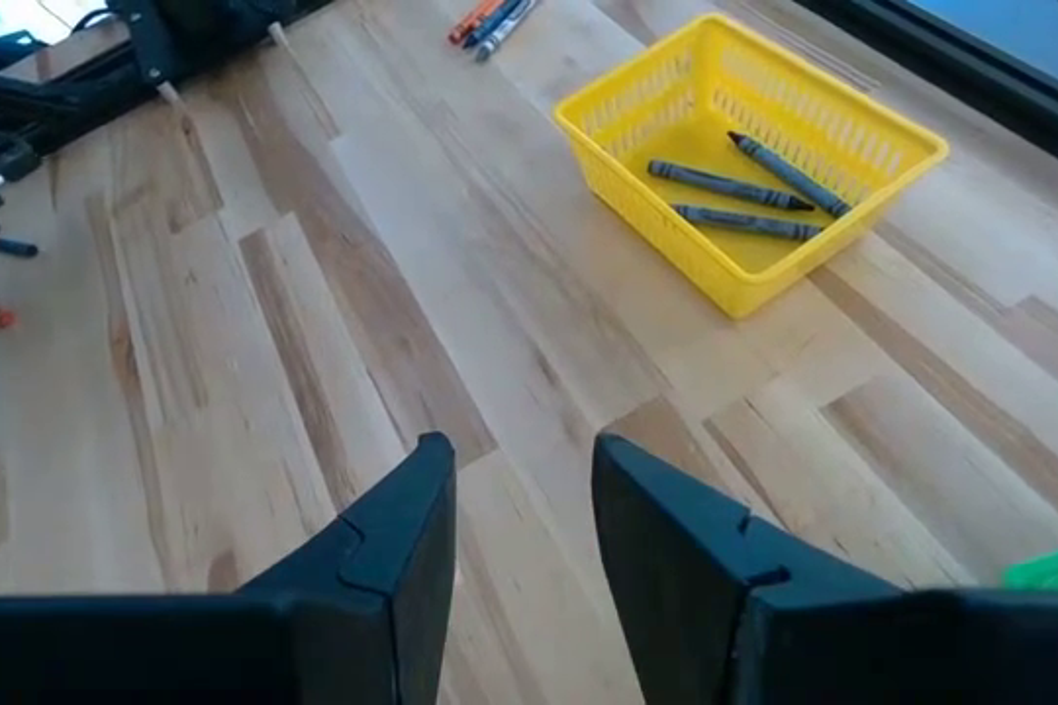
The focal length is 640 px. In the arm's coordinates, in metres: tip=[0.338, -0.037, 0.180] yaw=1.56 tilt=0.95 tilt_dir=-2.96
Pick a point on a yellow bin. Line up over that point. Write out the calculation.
Yellow bin: pixel (716, 81)
Spot straight below the gripper: (617, 634)
Gap right in the image ≈ 0.093 m
Gap up in the image ≈ 0.289 m
Image right, in the arm's axes = (cos(yaw), sin(yaw)) = (cos(1.56), sin(1.56)) = (0.011, 1.000)
Image up, in the arm's axes = (-sin(yaw), cos(yaw)) = (-1.000, 0.011)
Move = gap right × image right + gap up × image up = 0.093 × (0.011, 1.000) + 0.289 × (-1.000, 0.011) = (-0.288, 0.096) m
Target = tip + move = (0.338, -0.037) + (-0.288, 0.096) = (0.050, 0.059) m
Length of the move = √((-0.288)² + 0.096²) = 0.304 m
Lined up before moving (within 0.02 m)? 0.304 ≥ 0.02, so no
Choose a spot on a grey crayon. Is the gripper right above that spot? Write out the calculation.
Grey crayon: pixel (798, 179)
Spot straight below the gripper: (617, 634)
Gap right in the image ≈ 0.124 m
Gap up in the image ≈ 0.219 m
Image right, in the arm's axes = (cos(yaw), sin(yaw)) = (cos(1.56), sin(1.56)) = (0.011, 1.000)
Image up, in the arm's axes = (-sin(yaw), cos(yaw)) = (-1.000, 0.011)
Move = gap right × image right + gap up × image up = 0.124 × (0.011, 1.000) + 0.219 × (-1.000, 0.011) = (-0.218, 0.126) m
Target = tip + move = (0.338, -0.037) + (-0.218, 0.126) = (0.120, 0.089) m
Length of the move = √((-0.218)² + 0.126²) = 0.252 m
Lined up (within 0.02 m)? 0.252 ≥ 0.02, so no
